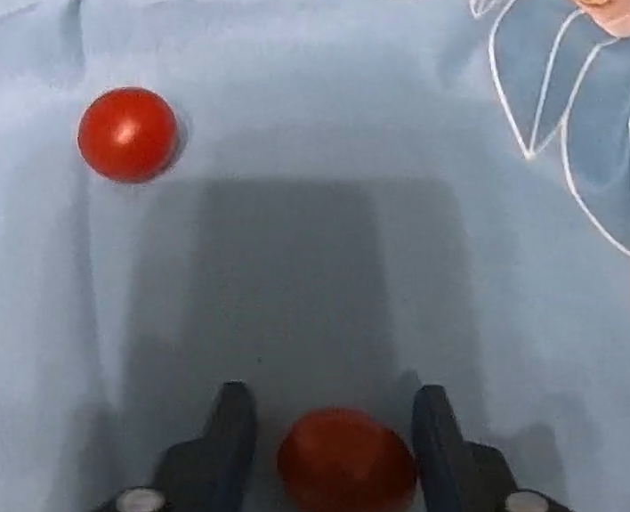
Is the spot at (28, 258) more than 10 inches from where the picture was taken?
No
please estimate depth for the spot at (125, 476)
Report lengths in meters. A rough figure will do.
About 0.11 meters from the camera.
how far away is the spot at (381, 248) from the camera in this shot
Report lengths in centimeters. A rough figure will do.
The camera is 15 centimeters from the spot at (381, 248).
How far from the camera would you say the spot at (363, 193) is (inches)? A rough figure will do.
The spot at (363, 193) sits about 6 inches away.
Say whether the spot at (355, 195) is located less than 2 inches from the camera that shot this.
No
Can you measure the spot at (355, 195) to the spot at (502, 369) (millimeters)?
~64 millimeters
